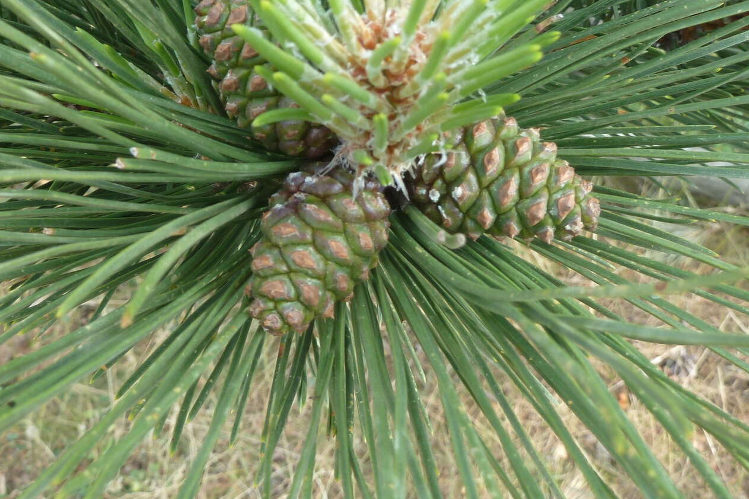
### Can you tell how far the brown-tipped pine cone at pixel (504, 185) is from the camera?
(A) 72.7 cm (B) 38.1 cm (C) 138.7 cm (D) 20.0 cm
(D) 20.0 cm

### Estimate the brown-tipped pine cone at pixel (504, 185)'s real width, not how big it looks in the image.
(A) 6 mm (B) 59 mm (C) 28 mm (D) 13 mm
(C) 28 mm

